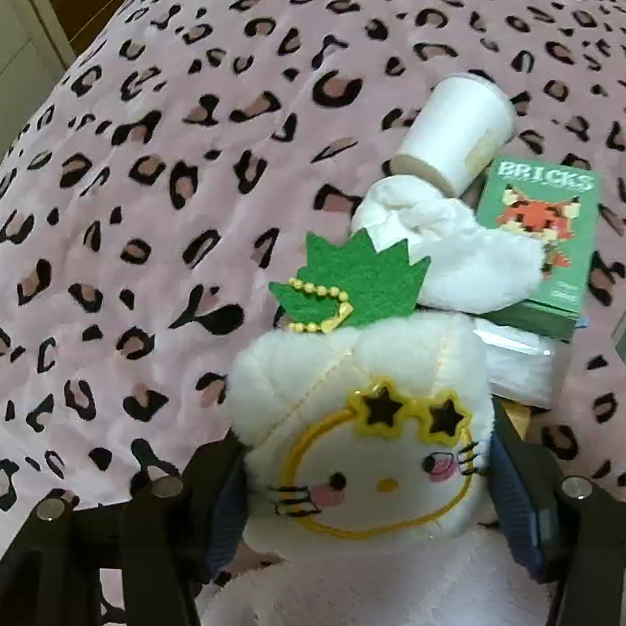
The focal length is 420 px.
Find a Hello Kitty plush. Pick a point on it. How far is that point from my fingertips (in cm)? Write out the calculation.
Where the fingertips would meet: pixel (370, 400), depth ≈ 13.1 cm
Hello Kitty plush: pixel (362, 413), depth ≈ 8.6 cm
Ahead = object depth - fingertip depth = 8.6 - 13.1 = -4.5 cm
Right of the fingertips ≈ -0.2 cm
Down from the fingertips ≈ -0.9 cm
Straight-line distance = √(ahead² + right² + down²) = √((-4.5)² + (-0.2)² + (-0.9)²) = 4.6 cm
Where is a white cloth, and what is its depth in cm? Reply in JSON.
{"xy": [481, 270], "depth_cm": 22.3}
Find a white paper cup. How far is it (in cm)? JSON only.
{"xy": [465, 121], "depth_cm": 25.7}
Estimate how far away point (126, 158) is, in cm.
29.0
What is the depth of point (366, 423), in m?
0.086
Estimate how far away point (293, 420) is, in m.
0.086
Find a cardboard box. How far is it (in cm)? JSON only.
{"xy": [549, 202], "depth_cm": 25.4}
